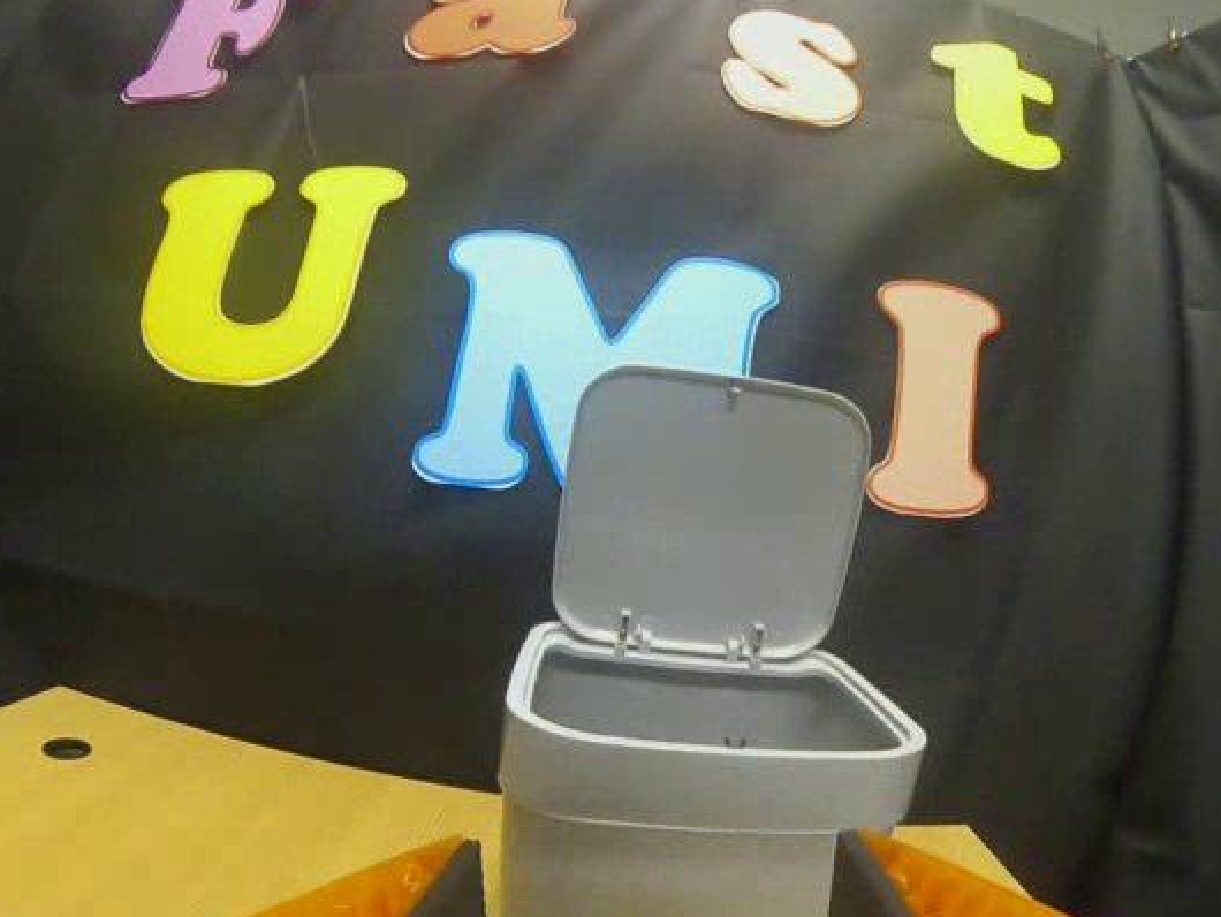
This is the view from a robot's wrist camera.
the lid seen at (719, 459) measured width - 0.20 m
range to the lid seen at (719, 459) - 0.46 m
